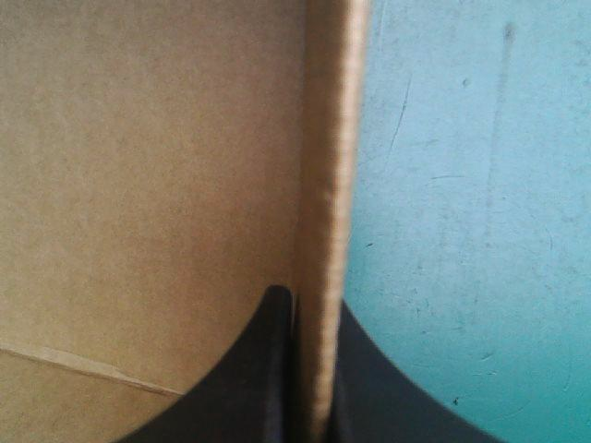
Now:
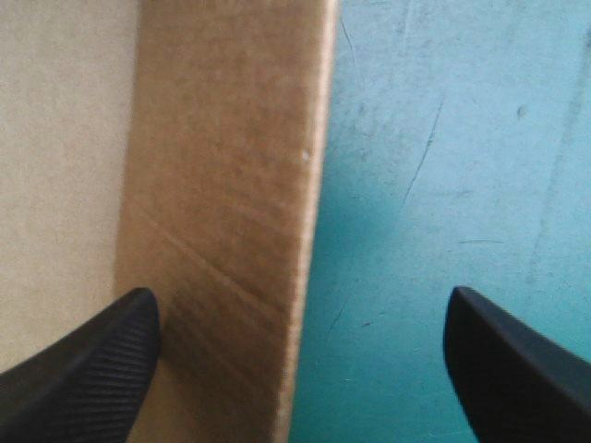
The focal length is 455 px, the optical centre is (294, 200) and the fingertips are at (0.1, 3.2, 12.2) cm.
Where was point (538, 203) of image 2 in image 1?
[487, 146]
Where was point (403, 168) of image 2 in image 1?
[387, 126]
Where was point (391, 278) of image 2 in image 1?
[385, 207]
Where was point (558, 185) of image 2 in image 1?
[499, 132]
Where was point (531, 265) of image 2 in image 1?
[488, 192]
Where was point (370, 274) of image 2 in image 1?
[370, 206]
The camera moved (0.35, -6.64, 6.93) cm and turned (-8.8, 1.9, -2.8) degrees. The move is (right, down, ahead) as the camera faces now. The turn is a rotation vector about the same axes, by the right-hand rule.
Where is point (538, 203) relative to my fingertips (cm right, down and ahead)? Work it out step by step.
In image 1: (487, 146)
Lens distortion: small
Corrected for the turn = (487, 146) rotated by (8.8, -1.9, 2.8) degrees = (479, 84)
Parallax in y = 84 - 203 = -119 px
Pixels from centre = 84 - 200 = -116 px
Depth = (focal length * move down - pixels from centre * move ahead) / parallax = (455 * (-6.64) - (-116) * 6.93) / (-119) = (-3021.2 - (-803.88)) / (-119) = -2217.32 / (-119) = 18.6 cm
Right of the camera = (x - centre x) * depth / focal length = (538 - 294) * 18.6 / 455 = 10.0 cm
Down from the camera = (y - centre y) * depth / focal length = (203 - 200) * 18.6 / 455 = 0.1 cm
Offset = (right, down, depth) - fingertips = (10.0, 0.1, 18.6) - (0.1, 3.2, 12.2) = (9.9, -3.1, 6.4) cm
Between the fingers? no
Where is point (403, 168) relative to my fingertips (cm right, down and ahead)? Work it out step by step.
In image 1: (387, 126)
Lens distortion: small
Corrected for the turn = (387, 126) rotated by (8.8, -1.9, 2.8) degrees = (380, 57)
Parallax in y = 57 - 168 = -111 px
Pixels from centre = 57 - 200 = -143 px
Depth = (focal length * move down - pixels from centre * move ahead) / parallax = (455 * (-6.64) - (-143) * 6.93) / (-111) = (-3021.2 - (-990.99)) / (-111) = -2030.21 / (-111) = 18.3 cm
Right of the camera = (x - centre x) * depth / focal length = (403 - 294) * 18.3 / 455 = 4.4 cm
Down from the camera = (y - centre y) * depth / focal length = (168 - 200) * 18.3 / 455 = -1.3 cm
Offset = (right, down, depth) - fingertips = (4.4, -1.3, 18.3) - (0.1, 3.2, 12.2) = (4.3, -4.5, 6.1) cm
Between the fingers? no
